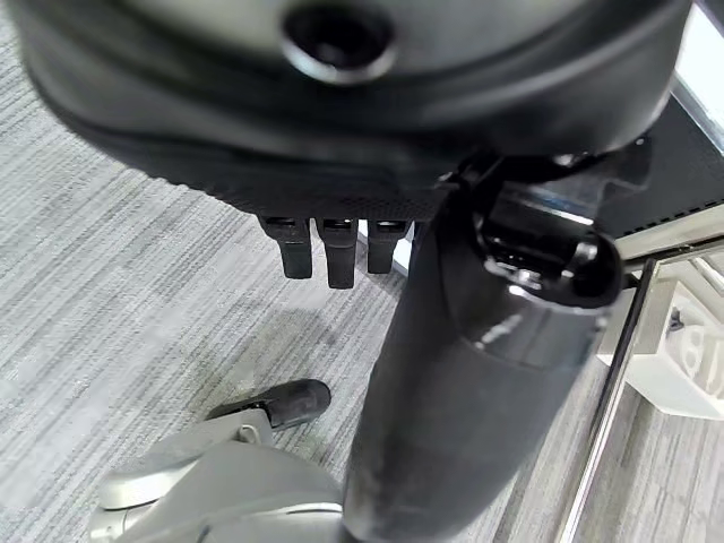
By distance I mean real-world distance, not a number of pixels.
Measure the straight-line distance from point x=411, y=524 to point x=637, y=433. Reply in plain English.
Somewhere around 103.8 cm.
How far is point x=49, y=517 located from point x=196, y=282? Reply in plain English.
Around 37.1 cm.
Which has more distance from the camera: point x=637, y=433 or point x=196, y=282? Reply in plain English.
Point x=637, y=433, I'd say.
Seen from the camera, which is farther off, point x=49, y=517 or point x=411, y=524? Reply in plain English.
The more distant is point x=49, y=517.
